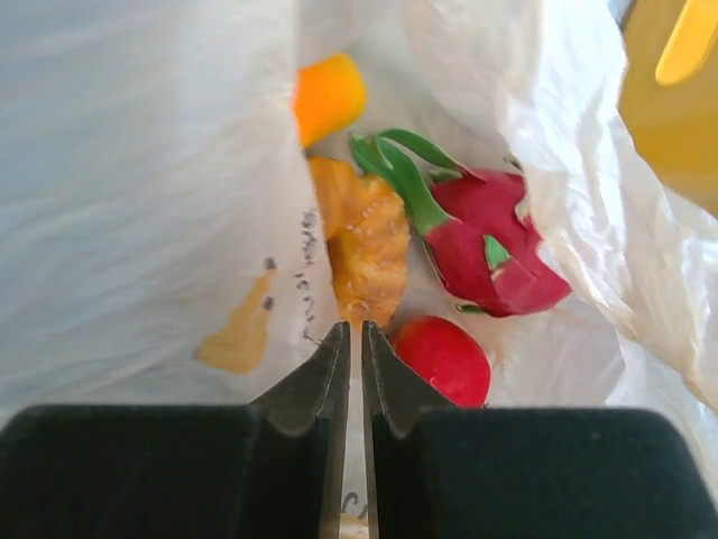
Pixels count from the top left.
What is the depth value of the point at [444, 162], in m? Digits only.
0.273
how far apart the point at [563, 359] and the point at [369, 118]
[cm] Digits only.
29.9
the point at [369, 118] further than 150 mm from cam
Yes
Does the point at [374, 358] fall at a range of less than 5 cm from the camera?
No
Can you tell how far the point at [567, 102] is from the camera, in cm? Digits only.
15.3
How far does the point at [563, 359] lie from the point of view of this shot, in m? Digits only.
0.426
